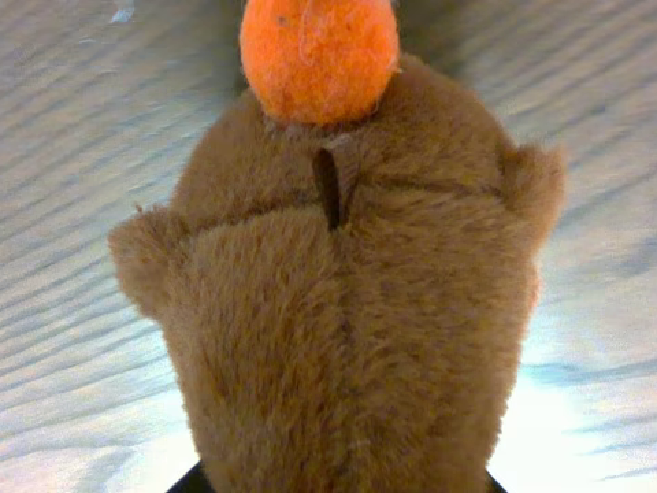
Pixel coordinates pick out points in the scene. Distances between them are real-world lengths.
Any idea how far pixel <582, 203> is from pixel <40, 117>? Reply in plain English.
Straight-line distance, pixel <582, 203> to pixel <40, 117>: 13.9cm.
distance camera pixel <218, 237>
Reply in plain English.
The distance between the lens and pixel <218, 237> is 6.3cm.
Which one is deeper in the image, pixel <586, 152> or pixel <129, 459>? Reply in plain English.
Of the pair pixel <129, 459> and pixel <586, 152>, the one farther out is pixel <129, 459>.
